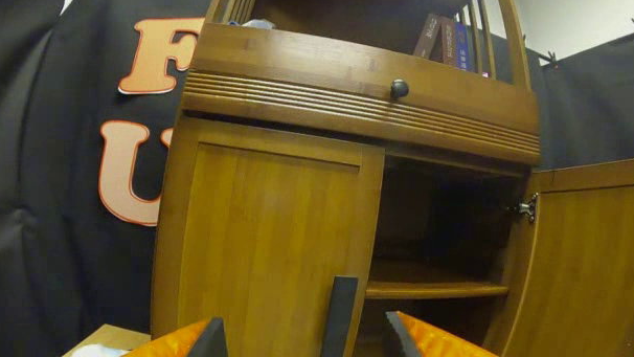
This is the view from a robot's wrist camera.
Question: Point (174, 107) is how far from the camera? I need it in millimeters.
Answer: 870 mm

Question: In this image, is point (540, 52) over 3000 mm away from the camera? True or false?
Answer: false

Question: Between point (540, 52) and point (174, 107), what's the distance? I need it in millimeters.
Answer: 1645 mm

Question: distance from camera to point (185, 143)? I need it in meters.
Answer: 0.394 m

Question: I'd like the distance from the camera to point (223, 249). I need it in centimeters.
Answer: 39.3 cm

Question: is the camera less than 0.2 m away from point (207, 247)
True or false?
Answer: false

